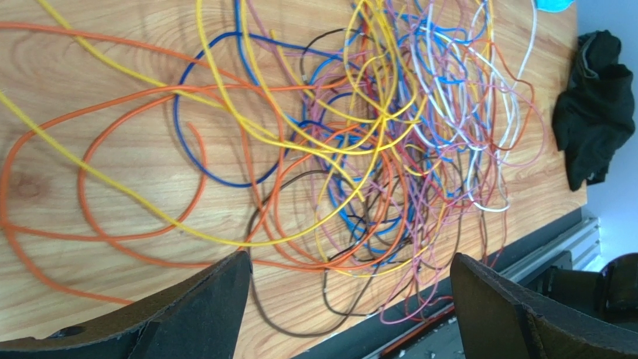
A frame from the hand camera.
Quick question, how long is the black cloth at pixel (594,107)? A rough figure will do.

End to end, the black cloth at pixel (594,107) spans about 0.25 m.

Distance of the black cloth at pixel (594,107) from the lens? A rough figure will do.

From where the picture was taken, the black cloth at pixel (594,107) is about 0.56 m away.

